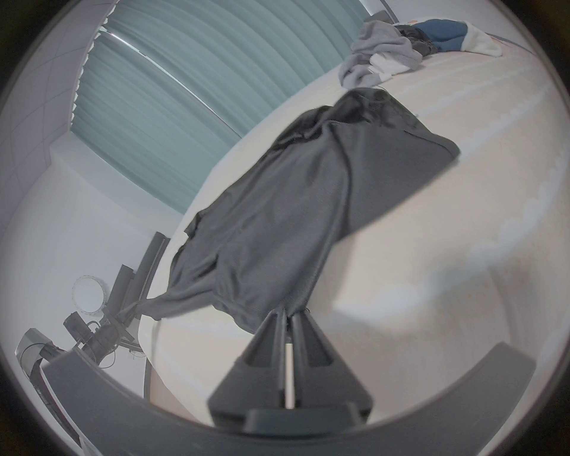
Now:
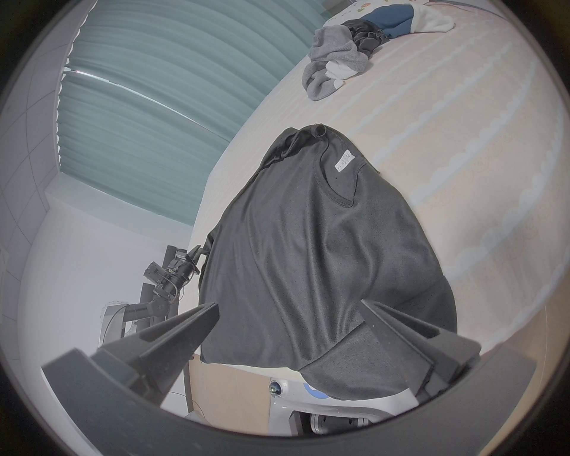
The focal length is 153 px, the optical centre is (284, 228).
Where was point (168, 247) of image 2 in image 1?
[157, 233]
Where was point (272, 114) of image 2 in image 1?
[296, 107]
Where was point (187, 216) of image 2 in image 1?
[182, 205]
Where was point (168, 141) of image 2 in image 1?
[180, 123]
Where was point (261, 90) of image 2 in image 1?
[286, 92]
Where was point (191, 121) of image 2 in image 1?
[207, 108]
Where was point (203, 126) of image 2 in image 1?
[219, 115]
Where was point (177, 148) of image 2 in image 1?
[188, 133]
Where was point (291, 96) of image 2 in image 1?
[321, 91]
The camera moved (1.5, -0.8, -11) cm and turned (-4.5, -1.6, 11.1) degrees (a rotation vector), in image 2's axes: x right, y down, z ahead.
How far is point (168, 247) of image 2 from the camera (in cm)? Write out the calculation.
Same point in image 1: (157, 233)
Lens distortion: too large to triangulate
Depth by eye ≈ 200.0 cm
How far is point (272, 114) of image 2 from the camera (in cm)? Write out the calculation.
Same point in image 1: (296, 107)
Lens distortion: too large to triangulate
Depth by eye ≈ 56.1 cm
